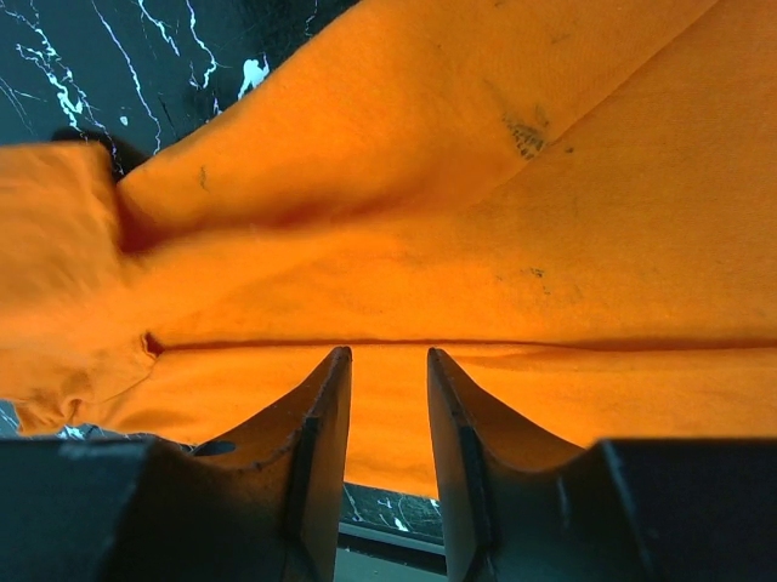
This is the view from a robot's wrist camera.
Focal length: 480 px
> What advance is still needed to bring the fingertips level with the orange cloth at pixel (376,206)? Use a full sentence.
For the fingertips to be even with the orange cloth at pixel (376,206), the arm must advance 0.066 metres.
